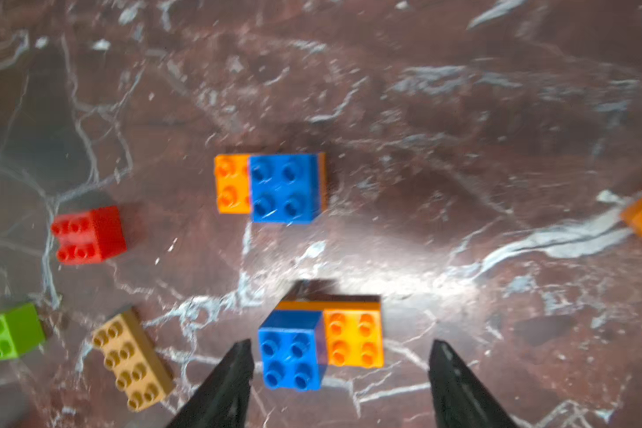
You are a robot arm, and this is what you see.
Query: With a dark bar growing down from the image's top, would the tan brick seen at <132, 364> stay uncovered longer than the red brick seen at <88, 234>? Return JSON.
Result: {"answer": "yes"}
Query: Turned upside down, would this picture show the red brick seen at <88, 234> on the gripper's left? Return JSON.
Result: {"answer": "no"}
Query: Someone sharing the camera's viewpoint is told to glance toward the red brick seen at <88, 234>. With 12 o'clock straight ahead, should they glance nearer 9 o'clock or 3 o'clock? Return JSON.
Result: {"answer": "9 o'clock"}
Query: If a grasp were aimed at the exact centre of this view, on which side of the tan brick seen at <132, 364> would the gripper close, right or left? Return JSON.
Result: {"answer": "right"}
